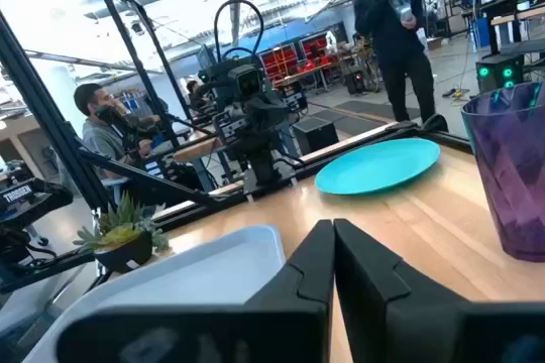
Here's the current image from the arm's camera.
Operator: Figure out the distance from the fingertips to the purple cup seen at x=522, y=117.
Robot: 22.7 centimeters.
